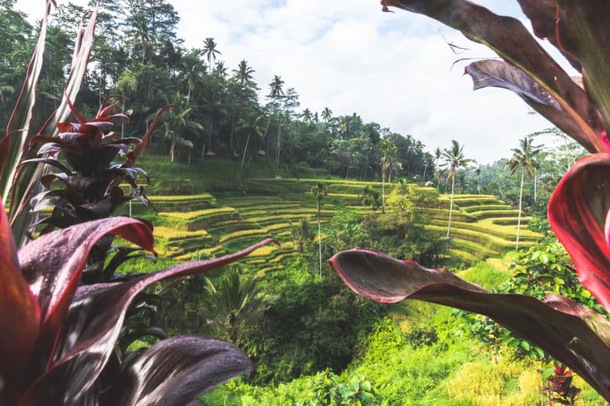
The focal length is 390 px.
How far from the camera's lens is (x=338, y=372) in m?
10.5

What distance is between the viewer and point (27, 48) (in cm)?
1567

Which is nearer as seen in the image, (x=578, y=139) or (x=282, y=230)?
(x=578, y=139)

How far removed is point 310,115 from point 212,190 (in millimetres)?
14023

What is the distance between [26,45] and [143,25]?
210 inches

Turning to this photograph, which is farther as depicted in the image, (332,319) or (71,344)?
(332,319)

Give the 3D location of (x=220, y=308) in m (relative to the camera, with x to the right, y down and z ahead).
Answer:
(-2.08, 2.58, 9.45)

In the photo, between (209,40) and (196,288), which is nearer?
(196,288)

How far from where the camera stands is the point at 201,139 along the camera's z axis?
1932 centimetres

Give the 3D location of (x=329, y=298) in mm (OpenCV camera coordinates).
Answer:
(745, 2961, 12066)

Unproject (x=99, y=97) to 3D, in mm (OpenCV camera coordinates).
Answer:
(-9431, -4858, 17461)

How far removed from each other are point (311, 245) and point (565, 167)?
1269 cm

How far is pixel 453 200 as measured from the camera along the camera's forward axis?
808 inches

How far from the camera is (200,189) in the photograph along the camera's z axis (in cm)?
1716

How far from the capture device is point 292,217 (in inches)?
712

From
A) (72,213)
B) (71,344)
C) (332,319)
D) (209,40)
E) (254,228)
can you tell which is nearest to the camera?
(71,344)

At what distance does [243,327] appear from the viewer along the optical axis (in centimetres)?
978

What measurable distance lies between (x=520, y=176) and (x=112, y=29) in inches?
1107

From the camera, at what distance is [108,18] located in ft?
60.3

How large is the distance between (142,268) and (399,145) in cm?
2197

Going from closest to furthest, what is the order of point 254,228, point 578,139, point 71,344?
point 71,344 < point 578,139 < point 254,228

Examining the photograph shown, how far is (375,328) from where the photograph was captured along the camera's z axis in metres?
11.5

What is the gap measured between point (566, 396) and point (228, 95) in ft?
68.3
